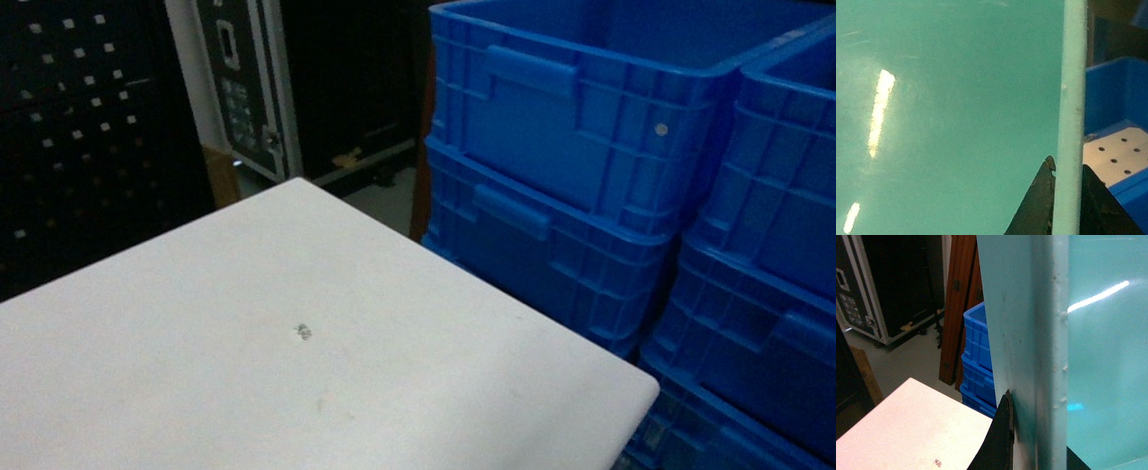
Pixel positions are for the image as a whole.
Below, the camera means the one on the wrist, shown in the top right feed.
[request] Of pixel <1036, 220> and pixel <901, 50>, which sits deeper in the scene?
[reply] pixel <901, 50>
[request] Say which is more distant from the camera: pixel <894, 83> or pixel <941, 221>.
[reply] pixel <894, 83>
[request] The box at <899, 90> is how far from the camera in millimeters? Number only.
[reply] 186
